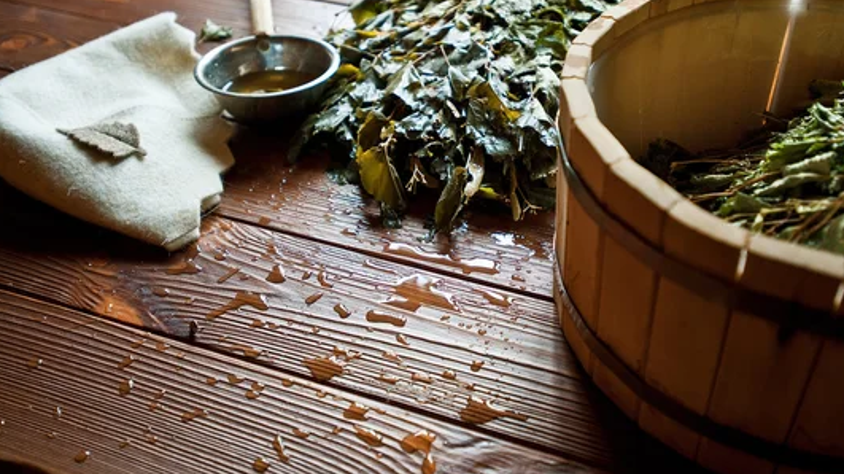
the small metal bowl / the brown leaf seen at <108, 139> larger - The small metal bowl
